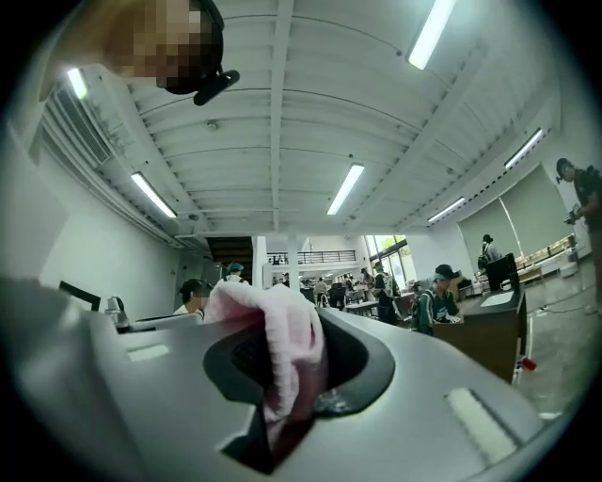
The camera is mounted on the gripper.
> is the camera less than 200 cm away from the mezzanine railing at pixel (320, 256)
nope
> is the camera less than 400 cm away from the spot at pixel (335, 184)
yep
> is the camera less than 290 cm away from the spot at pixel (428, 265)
nope
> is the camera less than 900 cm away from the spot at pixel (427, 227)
yep
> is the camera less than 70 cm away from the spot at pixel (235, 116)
nope
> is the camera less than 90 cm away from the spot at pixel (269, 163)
nope
